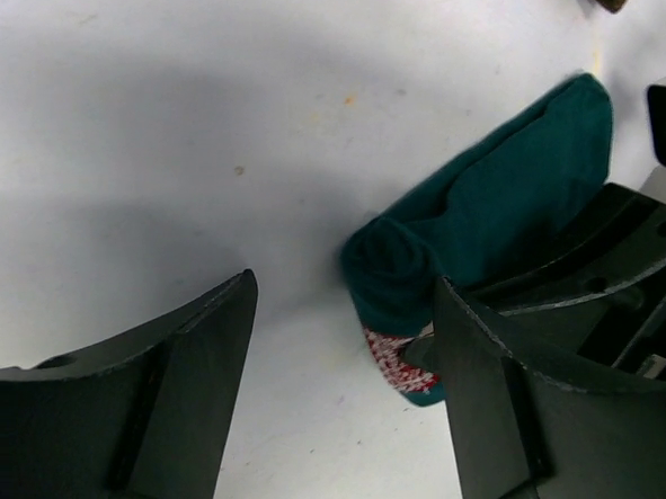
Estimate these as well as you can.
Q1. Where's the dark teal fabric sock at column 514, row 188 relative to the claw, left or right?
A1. Easy: right.

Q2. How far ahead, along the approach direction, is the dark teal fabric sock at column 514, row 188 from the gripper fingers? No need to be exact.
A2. About 7 centimeters.

